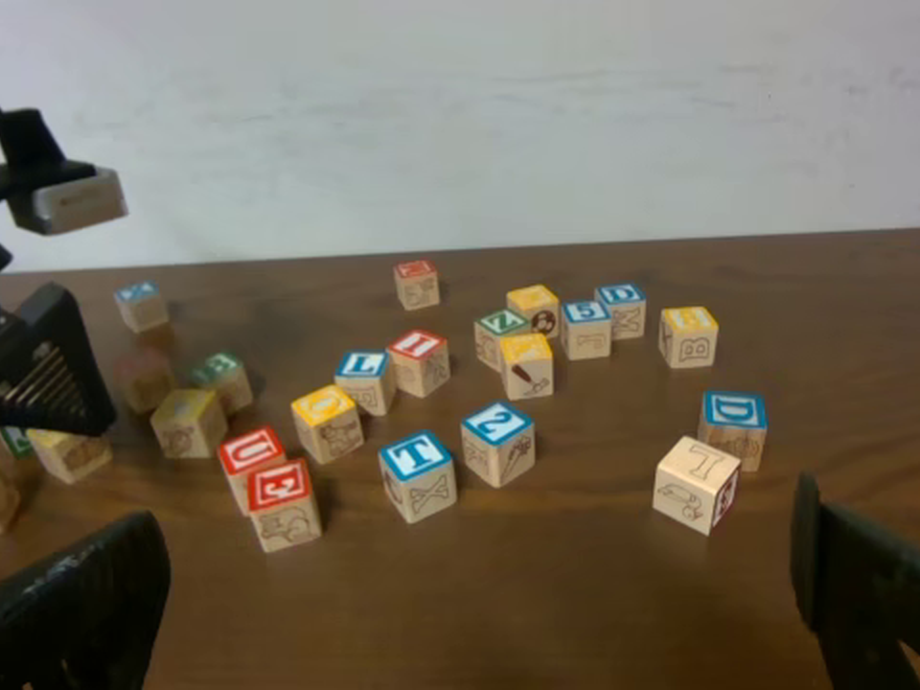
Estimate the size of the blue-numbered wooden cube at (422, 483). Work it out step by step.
Real span ≈ 4.2 cm
Edge pixels: (402, 439), (436, 512)
Apparent span = √((436 - 402)² + (512 - 439)²) = 81 px
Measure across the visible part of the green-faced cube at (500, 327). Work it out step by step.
Real span ≈ 4.0 cm
Edge pixels: (477, 357), (513, 312)
Apparent span = √((513 - 477)² + (357 - 312)²) = 58 px
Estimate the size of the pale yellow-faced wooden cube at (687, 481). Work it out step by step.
Real span ≈ 3.8 cm
Edge pixels: (658, 468), (732, 501)
Apparent span = √((732 - 658)² + (501 - 468)²) = 81 px
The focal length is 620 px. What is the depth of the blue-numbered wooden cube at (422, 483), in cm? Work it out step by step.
Depth = focal length · real span / apparent span = 620 · 4.2 / 81 = 32.1 cm
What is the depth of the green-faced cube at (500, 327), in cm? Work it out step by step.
Depth = focal length · real span / apparent span = 620 · 4.0 / 58 = 42.8 cm
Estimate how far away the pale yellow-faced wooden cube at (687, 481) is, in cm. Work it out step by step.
Depth = focal length · real span / apparent span = 620 · 3.8 / 81 = 29.1 cm
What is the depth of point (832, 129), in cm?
55.4
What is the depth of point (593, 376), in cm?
42.3
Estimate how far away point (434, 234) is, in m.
0.620
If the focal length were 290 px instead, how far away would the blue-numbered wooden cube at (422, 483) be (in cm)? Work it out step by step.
Depth = focal length · real span / apparent span = 290 · 4.2 / 81 = 15.0 cm
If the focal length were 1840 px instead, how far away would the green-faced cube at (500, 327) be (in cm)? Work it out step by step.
Depth = focal length · real span / apparent span = 1840 · 4.0 / 58 = 126.9 cm
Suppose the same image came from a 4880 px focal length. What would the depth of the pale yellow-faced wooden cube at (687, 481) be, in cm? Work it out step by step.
Depth = focal length · real span / apparent span = 4880 · 3.8 / 81 = 228.9 cm
